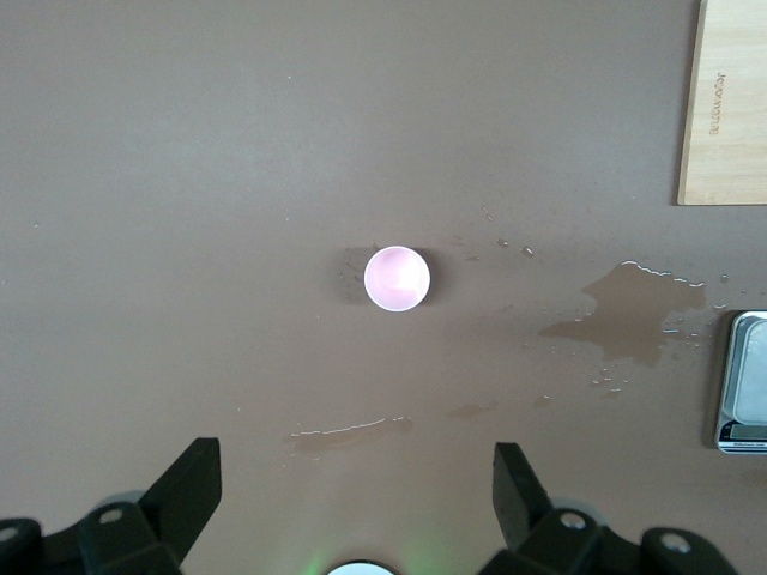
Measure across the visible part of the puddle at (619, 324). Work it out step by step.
Real size ~ 13.3 cm
Edge pixels: (608, 359), (639, 266)
Size in the image = sqrt((639 - 608)**2 + (359 - 266)**2) = 98 px
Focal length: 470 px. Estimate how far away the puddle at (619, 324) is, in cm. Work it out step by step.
Depth = focal length * real size / size in the image = 470 * 13.3 / 98 = 63.8 cm
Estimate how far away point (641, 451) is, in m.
0.67
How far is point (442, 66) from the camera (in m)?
0.57
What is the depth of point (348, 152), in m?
0.59
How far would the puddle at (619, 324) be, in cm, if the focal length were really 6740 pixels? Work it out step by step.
Depth = focal length * real size / size in the image = 6740 * 13.3 / 98 = 914.7 cm
